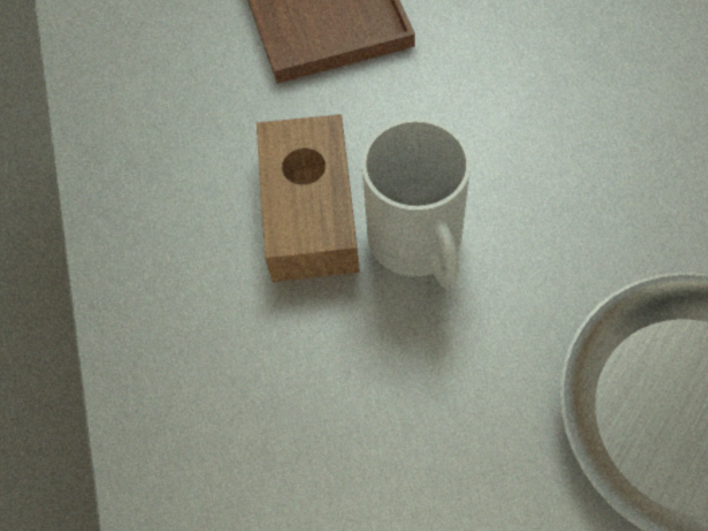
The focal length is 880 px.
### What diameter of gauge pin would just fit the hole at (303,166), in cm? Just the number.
3

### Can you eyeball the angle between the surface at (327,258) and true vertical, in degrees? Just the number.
1

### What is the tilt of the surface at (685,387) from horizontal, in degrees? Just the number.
0

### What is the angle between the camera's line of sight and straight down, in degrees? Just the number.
27

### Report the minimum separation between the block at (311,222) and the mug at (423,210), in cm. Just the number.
1

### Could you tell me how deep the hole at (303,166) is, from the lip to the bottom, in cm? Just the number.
3

